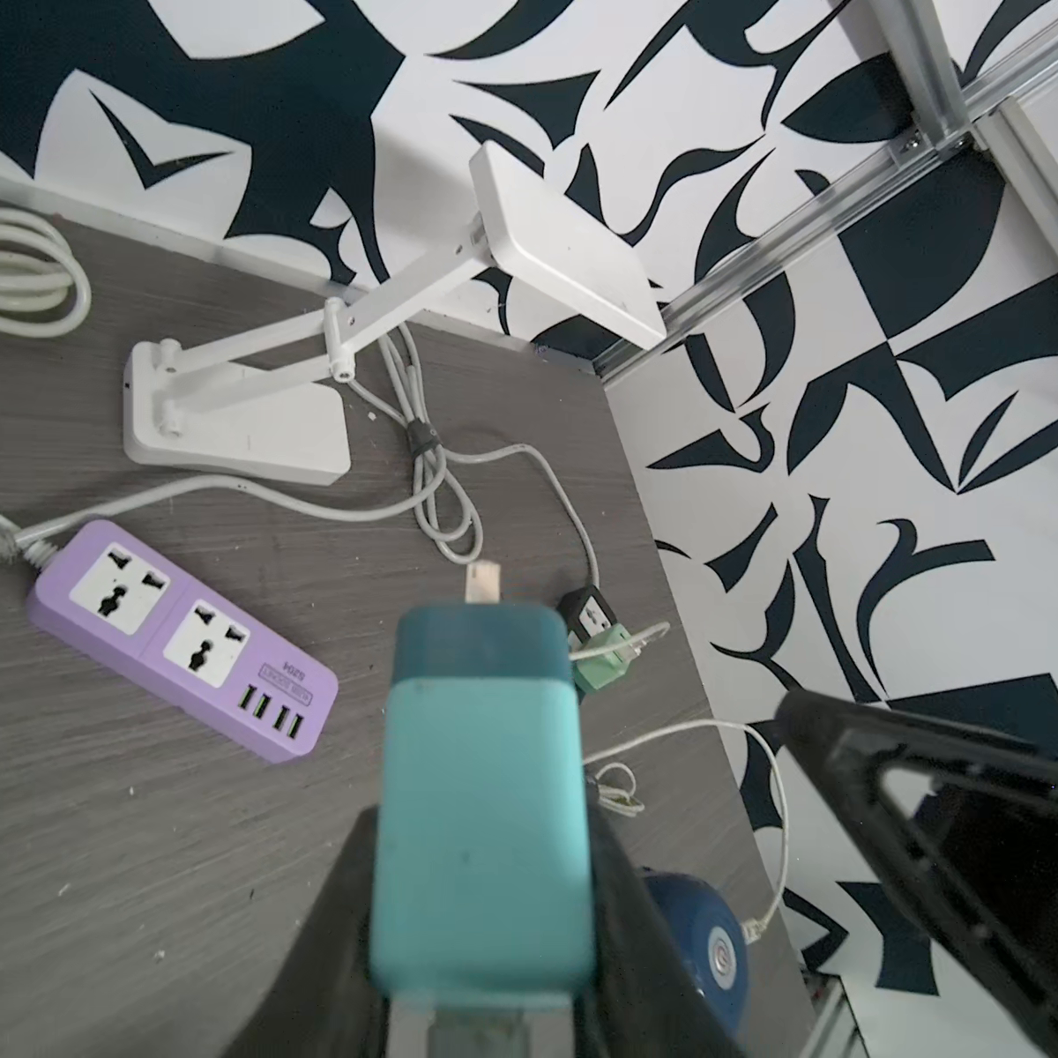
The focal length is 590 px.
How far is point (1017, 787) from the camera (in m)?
0.141
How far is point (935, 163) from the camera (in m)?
0.582
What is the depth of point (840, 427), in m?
0.652
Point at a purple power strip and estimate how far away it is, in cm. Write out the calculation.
Position in the image: (111, 600)
Endpoints: (53, 561), (325, 720)
Size in pixels = √((325 − 53)² + (720 − 561)²) = 315 px
Physical size ≈ 15.8 cm
Distance from the camera = focal length × physical size / size in pixels = 590 × 15.8 / 315 = 29.6 cm
